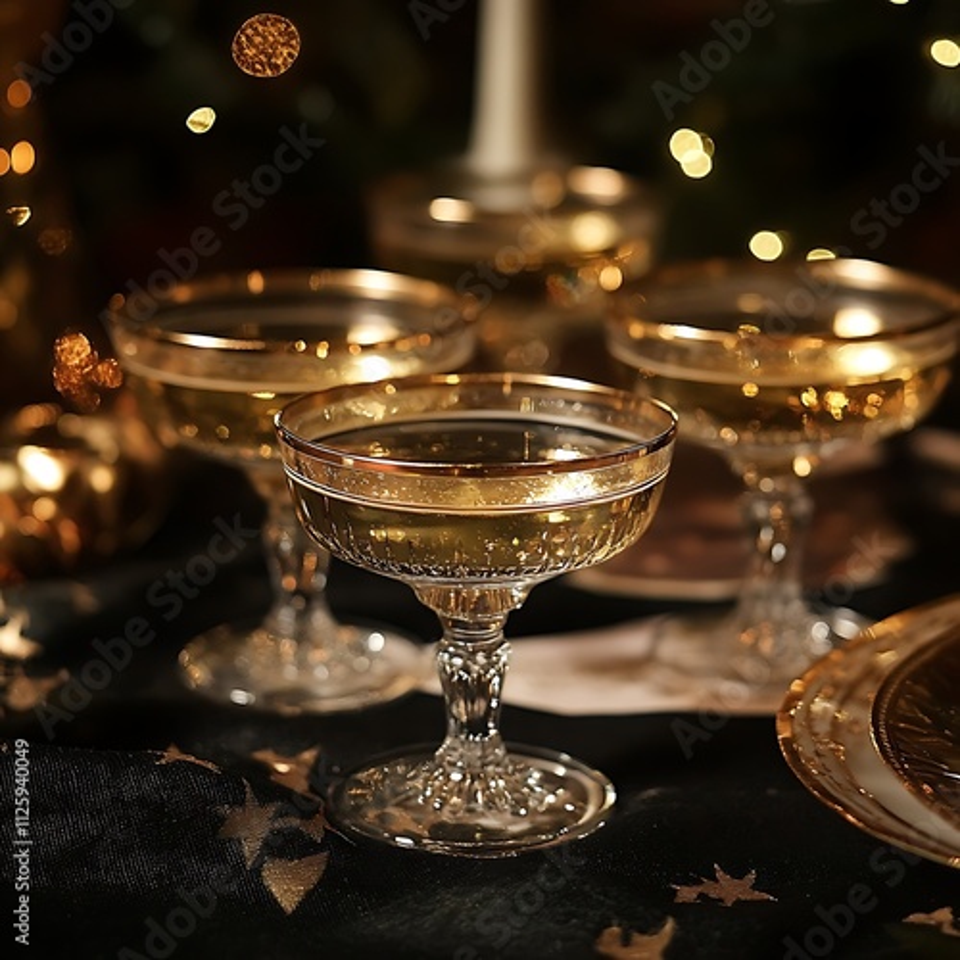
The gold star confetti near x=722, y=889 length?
2.3 cm
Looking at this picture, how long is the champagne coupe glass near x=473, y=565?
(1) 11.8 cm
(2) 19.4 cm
(1) 11.8 cm
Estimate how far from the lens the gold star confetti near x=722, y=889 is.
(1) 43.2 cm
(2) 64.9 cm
(2) 64.9 cm
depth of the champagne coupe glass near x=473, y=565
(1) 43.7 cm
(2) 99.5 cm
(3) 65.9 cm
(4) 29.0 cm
(3) 65.9 cm
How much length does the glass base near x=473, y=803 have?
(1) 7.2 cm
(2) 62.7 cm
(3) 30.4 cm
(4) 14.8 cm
(1) 7.2 cm
